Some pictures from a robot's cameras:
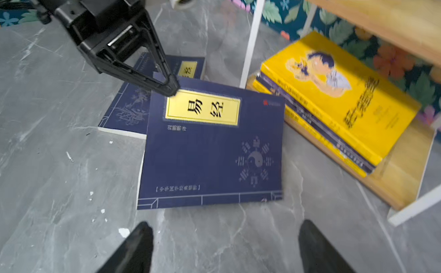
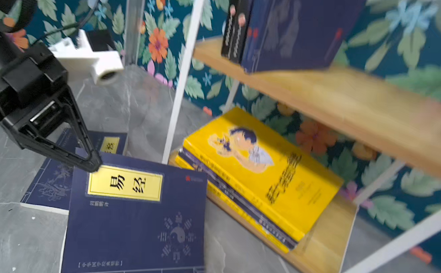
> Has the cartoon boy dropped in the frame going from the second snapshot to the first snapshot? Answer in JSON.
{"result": "no"}
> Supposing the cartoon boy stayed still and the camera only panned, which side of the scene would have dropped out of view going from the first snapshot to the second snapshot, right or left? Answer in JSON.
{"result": "left"}
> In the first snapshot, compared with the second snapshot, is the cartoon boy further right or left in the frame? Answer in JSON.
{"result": "right"}
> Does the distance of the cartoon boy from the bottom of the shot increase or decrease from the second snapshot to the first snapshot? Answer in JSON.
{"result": "increase"}
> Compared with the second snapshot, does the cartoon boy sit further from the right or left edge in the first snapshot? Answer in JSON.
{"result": "left"}
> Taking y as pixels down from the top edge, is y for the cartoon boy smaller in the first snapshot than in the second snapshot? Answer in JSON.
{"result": "yes"}
